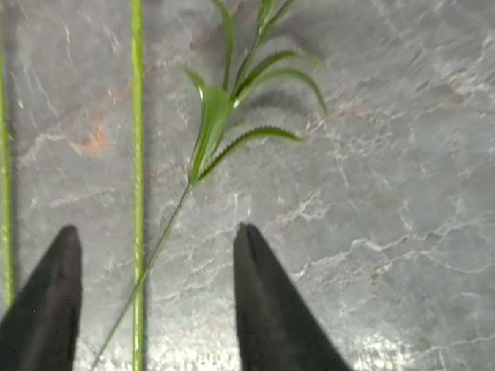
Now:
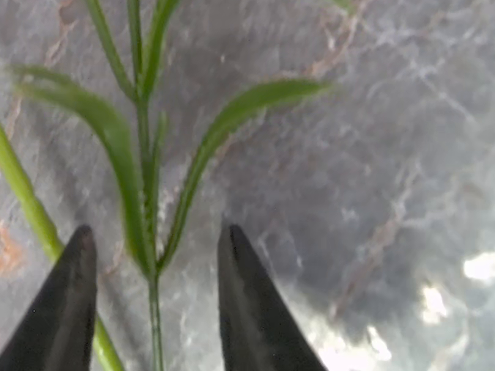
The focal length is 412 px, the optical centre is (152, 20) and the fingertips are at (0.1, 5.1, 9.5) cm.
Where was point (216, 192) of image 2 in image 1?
[228, 164]
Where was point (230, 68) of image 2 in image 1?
[260, 113]
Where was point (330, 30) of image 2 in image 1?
[310, 120]
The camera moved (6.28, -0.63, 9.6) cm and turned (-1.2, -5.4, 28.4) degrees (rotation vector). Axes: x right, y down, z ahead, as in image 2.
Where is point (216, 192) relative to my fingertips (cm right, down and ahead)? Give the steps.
In image 1: (228, 164)
Lens distortion: small, but non-square pixels can throw off triangulation
Depth by eye ≈ 9.6 cm
Right of the camera ≈ 1.5 cm
Down from the camera ≈ 3.7 cm
From the fingertips = (right, down, depth) − fingertips = (1.5, 3.7, 9.6) − (0.1, 5.1, 9.5) = (1.4, -1.4, 0.1) cm
Would the fingertips close on that exact spot? maybe
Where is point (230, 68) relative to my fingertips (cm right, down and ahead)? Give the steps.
In image 1: (260, 113)
Lens distortion: small
Without the rotation = (260, 113) rotated by (1.2, 5.4, -28.4) degrees = (331, 33)
Disparity in x = 331 − 230 = 101 px
Pixels from centre = 331 − 152 = 179 px
Depth = (focal length × move right − pixels from centre × move ahead) ÷ disparity = (412 × 6.28 − 179 × 9.6) ÷ 101 = (2587.36 − 1718.4) ÷ 101 = 868.96 ÷ 101 = 8.6 cm
Right of the camera = (x − centre x) × depth ÷ focal length = (230 − 152) × 8.6 ÷ 412 = 1.6 cm
Down from the camera = (y − centre y) × depth ÷ focal length = (68 − 20) × 8.6 ÷ 412 = 1.0 cm
From the fingertips = (right, down, depth) − fingertips = (1.6, 1.0, 8.6) − (0.1, 5.1, 9.5) = (1.5, -4.1, -0.9) cm
Would the fingertips close on that exact spot? no
